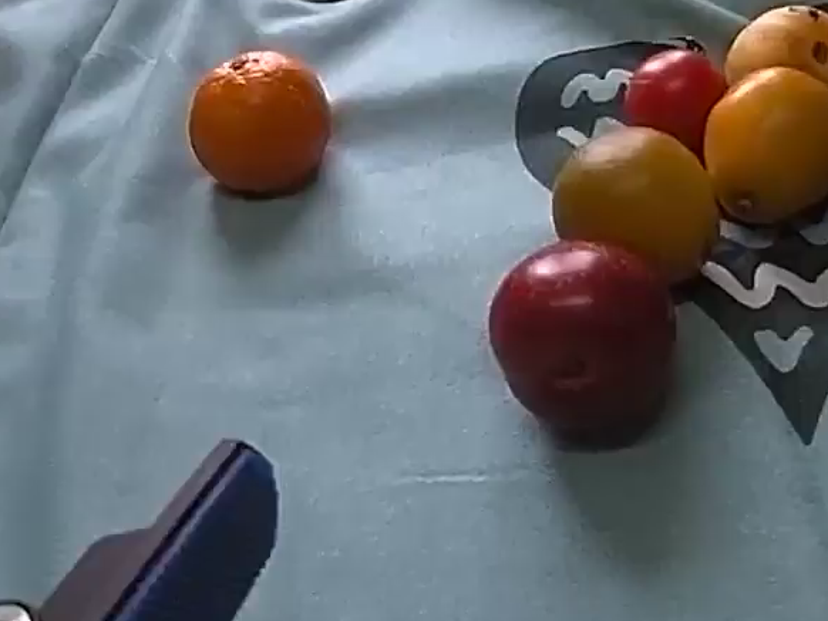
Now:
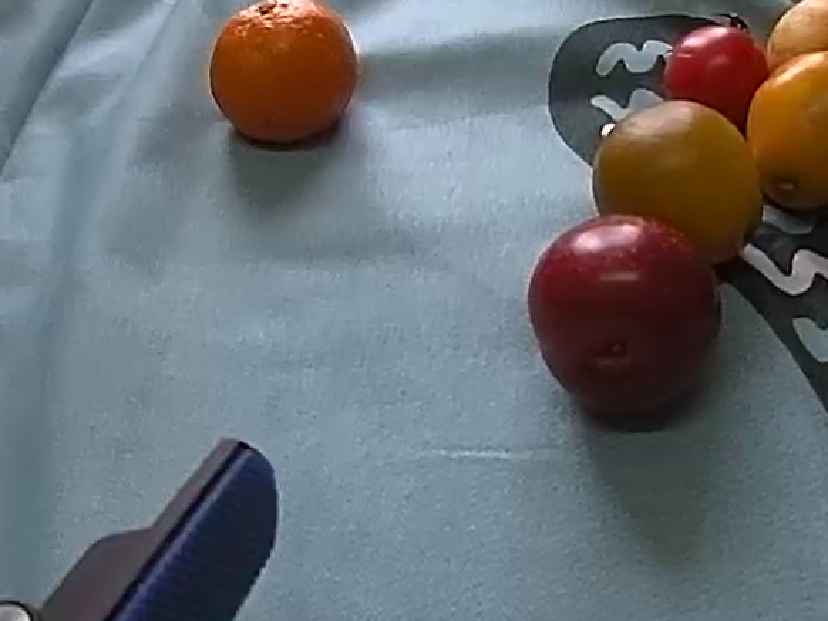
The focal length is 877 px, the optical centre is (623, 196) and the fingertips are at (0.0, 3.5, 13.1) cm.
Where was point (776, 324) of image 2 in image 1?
[736, 337]
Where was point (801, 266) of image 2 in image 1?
[763, 279]
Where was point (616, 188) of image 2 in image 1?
[573, 215]
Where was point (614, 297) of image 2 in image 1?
[570, 320]
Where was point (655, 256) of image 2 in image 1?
[607, 279]
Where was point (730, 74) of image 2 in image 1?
[688, 96]
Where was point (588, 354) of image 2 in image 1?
[548, 376]
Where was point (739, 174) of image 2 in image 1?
[693, 193]
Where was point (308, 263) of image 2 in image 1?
[291, 305]
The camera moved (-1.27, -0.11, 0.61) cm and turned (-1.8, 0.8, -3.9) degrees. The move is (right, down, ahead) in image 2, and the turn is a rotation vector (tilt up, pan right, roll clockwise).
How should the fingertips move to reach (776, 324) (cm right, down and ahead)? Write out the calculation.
Match in image 1: (736, 337)
Lens distortion: small
Corrected for the turn = (736, 337) rotated by (1.8, -0.8, 3.9) degrees = (714, 316)
Parallax in x = 714 - 776 = -62 px
Pixels from centre = 714 - 623 = 91 px
Depth = (focal length * move right - pixels from centre * move ahead) / parallax = (877 * (-1.27) - 91 * 0.61) / (-62) = (-1113.79 - 55.51) / (-62) = -1169.3 / (-62) = 18.9 cm
Right of the camera = (x - centre x) * depth / focal length = (776 - 623) * 18.9 / 877 = 3.3 cm
Down from the camera = (y - centre y) * depth / focal length = (324 - 196) * 18.9 / 877 = 2.8 cm
From the fingertips = (right, down, depth) - fingertips = (3.3, 2.8, 18.9) - (0.0, 3.5, 13.1) = (3.3, -0.7, 5.8) cm
Would closing now pinch that exact spot? no
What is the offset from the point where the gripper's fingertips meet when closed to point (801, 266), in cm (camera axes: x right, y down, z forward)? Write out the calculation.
Match in image 1: (763, 279)
Lens distortion: small
Corrected for the turn = (763, 279) rotated by (1.8, -0.8, 3.9) degrees = (745, 260)
Parallax in x = 745 - 801 = -56 px
Pixels from centre = 745 - 623 = 122 px
Depth = (focal length * move right - pixels from centre * move ahead) / parallax = (877 * (-1.27) - 122 * 0.61) / (-56) = (-1113.79 - 74.42) / (-56) = -1188.21 / (-56) = 21.2 cm
Right of the camera = (x - centre x) * depth / focal length = (801 - 623) * 21.2 / 877 = 4.3 cm
Down from the camera = (y - centre y) * depth / focal length = (266 - 196) * 21.2 / 877 = 1.7 cm
From the fingertips = (right, down, depth) - fingertips = (4.3, 1.7, 21.2) - (0.0, 3.5, 13.1) = (4.3, -1.8, 8.1) cm
Would closing now pinch that exact spot? no
